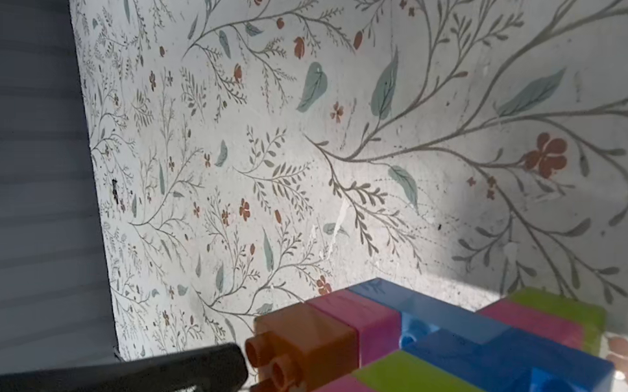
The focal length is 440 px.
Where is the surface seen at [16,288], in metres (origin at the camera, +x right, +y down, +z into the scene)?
(-0.422, 0.132, 0.709)

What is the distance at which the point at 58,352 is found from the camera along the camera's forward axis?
2.431ft

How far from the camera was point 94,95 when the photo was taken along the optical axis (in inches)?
25.82

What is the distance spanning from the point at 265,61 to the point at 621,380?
10.42 inches

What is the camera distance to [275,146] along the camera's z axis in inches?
12.22

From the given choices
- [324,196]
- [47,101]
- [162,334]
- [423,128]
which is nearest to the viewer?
[423,128]

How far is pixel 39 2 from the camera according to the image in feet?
2.295

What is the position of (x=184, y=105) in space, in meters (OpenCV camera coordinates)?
(-0.109, -0.072, 0.422)

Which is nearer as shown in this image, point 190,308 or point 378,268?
point 378,268

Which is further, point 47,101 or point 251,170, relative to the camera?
point 47,101

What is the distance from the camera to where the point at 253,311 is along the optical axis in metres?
0.360

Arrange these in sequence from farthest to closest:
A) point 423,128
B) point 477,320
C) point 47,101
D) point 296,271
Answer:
point 47,101
point 296,271
point 423,128
point 477,320

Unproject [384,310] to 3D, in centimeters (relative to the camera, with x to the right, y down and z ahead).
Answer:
(2.5, 3.7, 14.6)

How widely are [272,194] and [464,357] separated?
0.222 metres

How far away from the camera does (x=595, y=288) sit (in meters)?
0.142

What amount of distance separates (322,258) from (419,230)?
0.278 feet

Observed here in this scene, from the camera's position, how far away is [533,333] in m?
0.123

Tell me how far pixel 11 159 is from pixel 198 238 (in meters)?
0.408

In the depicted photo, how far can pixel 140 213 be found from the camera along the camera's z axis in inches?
22.29

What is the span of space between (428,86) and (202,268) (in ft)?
1.001

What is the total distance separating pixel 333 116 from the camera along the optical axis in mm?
257

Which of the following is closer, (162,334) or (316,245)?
(316,245)

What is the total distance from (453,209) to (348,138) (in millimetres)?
78
